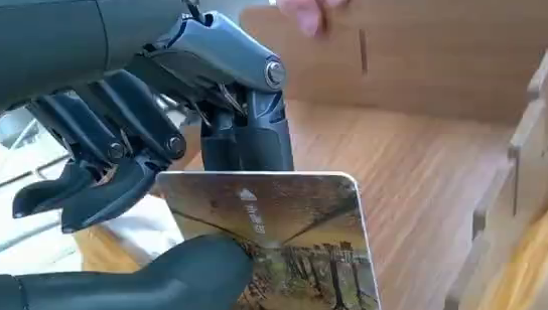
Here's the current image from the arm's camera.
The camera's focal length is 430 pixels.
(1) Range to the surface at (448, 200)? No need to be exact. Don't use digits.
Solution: one hundred seventy-seven millimetres
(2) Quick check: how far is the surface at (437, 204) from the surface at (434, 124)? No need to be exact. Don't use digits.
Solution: fifty-one millimetres
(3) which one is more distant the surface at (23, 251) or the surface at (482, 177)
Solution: the surface at (23, 251)
